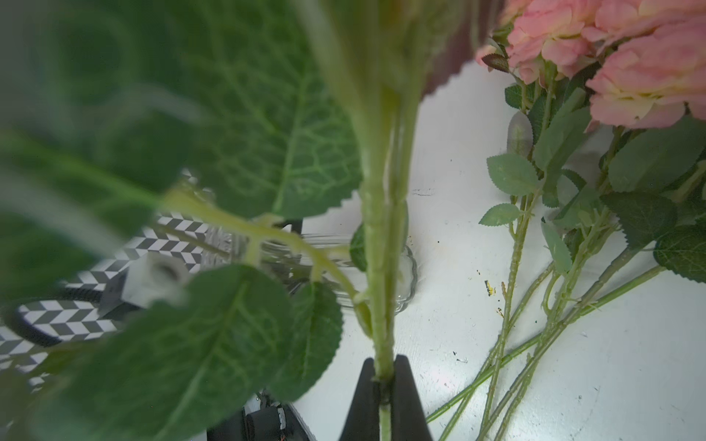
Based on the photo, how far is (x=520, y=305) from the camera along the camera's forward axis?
0.221 meters

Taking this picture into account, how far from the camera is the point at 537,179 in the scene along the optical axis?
0.179 m

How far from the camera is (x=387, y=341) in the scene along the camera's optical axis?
0.250 feet

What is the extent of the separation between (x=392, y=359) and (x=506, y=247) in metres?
0.206

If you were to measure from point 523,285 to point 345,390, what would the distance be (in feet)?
0.882

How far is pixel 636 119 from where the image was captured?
133 millimetres

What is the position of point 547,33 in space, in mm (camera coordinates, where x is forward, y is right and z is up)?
(162, 123, 117)

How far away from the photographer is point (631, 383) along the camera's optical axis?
0.171 meters

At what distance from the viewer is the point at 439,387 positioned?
0.260 meters

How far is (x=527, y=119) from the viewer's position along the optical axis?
212 millimetres

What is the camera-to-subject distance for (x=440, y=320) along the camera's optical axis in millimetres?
270

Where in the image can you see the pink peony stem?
(384, 248)

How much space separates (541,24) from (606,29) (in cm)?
3.7

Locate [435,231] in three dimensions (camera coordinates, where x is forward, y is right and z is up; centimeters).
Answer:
(29.0, 8.9, -0.6)

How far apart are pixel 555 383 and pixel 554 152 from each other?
0.554ft

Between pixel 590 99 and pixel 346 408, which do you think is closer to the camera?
pixel 590 99

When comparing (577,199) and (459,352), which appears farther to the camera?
(459,352)

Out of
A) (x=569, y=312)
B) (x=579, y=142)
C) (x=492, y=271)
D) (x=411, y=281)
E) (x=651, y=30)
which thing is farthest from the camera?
(x=411, y=281)
